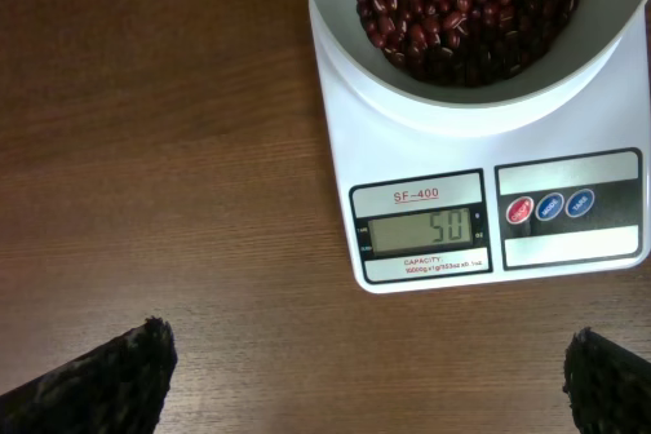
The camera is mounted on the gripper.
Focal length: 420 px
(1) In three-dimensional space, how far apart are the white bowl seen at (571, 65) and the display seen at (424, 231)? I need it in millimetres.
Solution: About 106 millimetres.
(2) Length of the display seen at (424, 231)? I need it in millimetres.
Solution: About 52 millimetres.
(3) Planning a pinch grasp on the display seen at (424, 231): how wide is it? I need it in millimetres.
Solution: About 19 millimetres.
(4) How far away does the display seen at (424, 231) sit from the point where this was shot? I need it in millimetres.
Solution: About 219 millimetres.
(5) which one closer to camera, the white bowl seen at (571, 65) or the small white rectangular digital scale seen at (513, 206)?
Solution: The white bowl.
